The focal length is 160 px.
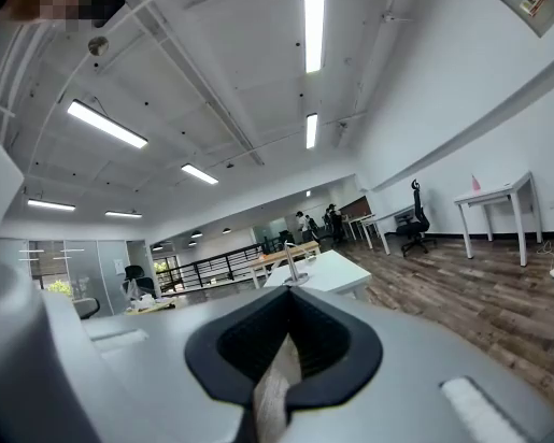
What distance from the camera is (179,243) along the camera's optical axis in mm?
5457

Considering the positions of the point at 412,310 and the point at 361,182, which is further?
the point at 361,182

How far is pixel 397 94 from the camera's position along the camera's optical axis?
5.608ft

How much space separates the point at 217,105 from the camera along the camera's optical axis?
2.260 metres

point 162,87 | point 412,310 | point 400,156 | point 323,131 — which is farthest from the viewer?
point 323,131

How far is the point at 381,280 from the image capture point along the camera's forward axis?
190.3cm

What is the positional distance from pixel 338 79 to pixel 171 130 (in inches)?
129.44

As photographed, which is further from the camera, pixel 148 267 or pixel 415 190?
pixel 148 267

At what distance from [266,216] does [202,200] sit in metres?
2.217

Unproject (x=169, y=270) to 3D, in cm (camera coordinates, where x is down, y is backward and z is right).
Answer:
(171.3, -500.6, -367.8)

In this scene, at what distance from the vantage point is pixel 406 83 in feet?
4.694

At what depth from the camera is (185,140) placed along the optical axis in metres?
3.056

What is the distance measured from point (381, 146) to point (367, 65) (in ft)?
5.689

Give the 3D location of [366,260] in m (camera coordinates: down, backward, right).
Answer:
(0.805, -2.887, 1.739)

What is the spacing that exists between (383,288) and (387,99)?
3070mm

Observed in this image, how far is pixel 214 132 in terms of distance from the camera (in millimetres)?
3126

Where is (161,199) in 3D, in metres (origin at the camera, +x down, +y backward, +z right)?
(-0.725, -5.275, -4.216)

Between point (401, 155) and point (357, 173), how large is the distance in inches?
77.01

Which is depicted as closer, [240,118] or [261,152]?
[240,118]

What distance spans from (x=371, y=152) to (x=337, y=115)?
1216 mm

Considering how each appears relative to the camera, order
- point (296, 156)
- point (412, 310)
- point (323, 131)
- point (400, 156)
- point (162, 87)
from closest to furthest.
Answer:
point (412, 310), point (162, 87), point (400, 156), point (323, 131), point (296, 156)

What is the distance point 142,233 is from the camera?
5479 millimetres

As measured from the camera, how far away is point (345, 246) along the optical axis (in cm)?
477.2
